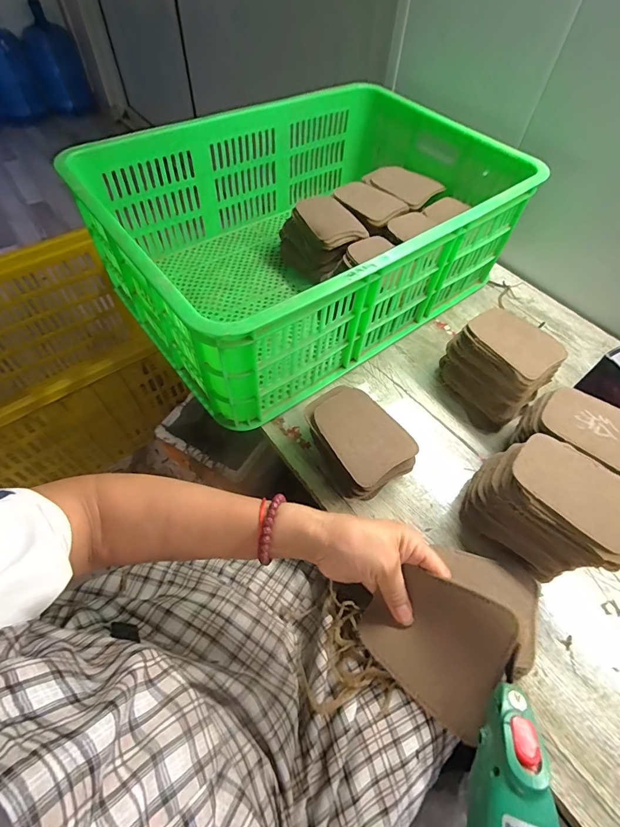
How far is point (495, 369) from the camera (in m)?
0.504
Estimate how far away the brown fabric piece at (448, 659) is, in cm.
29.5
